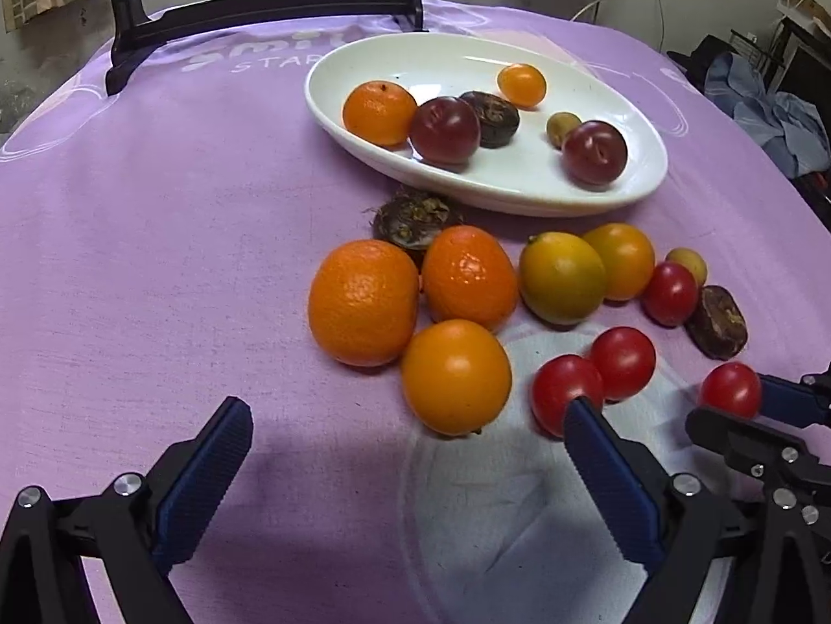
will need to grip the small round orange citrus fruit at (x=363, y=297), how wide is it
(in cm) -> It measures about 3.7 cm.
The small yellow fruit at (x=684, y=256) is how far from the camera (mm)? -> 180 mm.
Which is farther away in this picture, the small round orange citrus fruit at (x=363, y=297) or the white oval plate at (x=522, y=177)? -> I think the white oval plate.
